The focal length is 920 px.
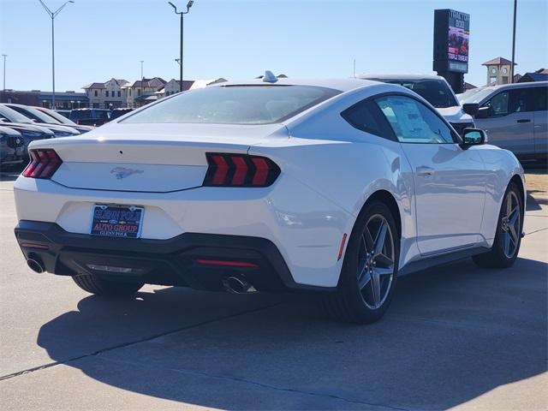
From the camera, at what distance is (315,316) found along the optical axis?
225 inches

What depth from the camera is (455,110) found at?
13820 mm

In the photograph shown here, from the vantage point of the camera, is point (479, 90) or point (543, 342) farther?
point (479, 90)

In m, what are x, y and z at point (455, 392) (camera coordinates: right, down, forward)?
(0.84, 0.86, 4.23)

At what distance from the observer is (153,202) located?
479cm

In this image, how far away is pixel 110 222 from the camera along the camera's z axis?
4.91 metres

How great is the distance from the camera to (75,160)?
513cm

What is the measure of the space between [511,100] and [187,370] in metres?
16.2

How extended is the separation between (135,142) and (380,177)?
1.49m

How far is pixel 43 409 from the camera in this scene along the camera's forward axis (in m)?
3.89

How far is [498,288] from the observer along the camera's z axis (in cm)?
687

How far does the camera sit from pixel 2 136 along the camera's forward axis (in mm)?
18656

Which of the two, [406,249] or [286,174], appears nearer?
[286,174]

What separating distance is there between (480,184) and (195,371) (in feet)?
10.9

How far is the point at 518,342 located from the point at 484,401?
3.90ft

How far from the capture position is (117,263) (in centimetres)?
495

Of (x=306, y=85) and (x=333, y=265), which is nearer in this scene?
(x=333, y=265)

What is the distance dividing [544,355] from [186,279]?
1963mm

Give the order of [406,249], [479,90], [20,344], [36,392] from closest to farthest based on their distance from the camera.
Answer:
[36,392]
[20,344]
[406,249]
[479,90]

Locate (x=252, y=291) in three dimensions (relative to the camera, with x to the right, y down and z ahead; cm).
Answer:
(-12, 46, 487)

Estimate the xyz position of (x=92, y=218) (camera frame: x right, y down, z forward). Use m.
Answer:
(-0.99, 0.07, 4.98)

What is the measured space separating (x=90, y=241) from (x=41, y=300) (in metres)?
1.40

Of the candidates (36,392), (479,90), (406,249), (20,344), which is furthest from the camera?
(479,90)
